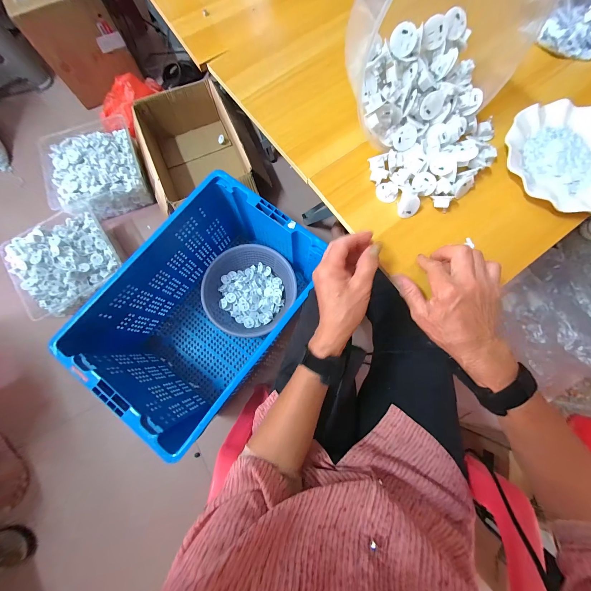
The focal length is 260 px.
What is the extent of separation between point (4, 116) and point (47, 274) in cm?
80.3

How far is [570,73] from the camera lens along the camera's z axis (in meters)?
0.450

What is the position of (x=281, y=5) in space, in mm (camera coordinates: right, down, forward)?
(-34, -695, 617)

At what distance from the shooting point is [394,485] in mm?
384

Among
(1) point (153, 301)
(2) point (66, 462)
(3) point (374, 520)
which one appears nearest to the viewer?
(3) point (374, 520)

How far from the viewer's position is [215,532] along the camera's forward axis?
0.806 ft

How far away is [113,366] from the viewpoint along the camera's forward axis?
0.628m

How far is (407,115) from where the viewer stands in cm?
37.5

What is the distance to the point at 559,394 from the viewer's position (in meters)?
0.838

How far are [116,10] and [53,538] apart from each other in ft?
6.905

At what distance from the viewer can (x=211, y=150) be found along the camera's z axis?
1.040 m

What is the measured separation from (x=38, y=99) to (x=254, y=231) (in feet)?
3.778

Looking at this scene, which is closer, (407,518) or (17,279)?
(407,518)

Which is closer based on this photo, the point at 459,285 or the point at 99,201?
the point at 459,285

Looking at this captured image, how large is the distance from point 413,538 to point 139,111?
1.304 meters

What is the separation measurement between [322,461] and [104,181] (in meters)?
1.058

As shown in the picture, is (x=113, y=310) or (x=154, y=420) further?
(x=113, y=310)

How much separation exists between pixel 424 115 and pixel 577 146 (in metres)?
0.252

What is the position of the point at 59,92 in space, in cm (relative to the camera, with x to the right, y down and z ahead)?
(-102.1, -87.9, 111.0)

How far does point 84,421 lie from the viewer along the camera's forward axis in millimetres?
1099

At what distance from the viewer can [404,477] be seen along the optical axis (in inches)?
14.93

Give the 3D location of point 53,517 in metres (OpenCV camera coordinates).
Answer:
(-0.927, 0.850, 0.984)

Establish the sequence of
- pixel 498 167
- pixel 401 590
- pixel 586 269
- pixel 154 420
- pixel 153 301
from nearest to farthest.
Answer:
1. pixel 401 590
2. pixel 498 167
3. pixel 154 420
4. pixel 153 301
5. pixel 586 269
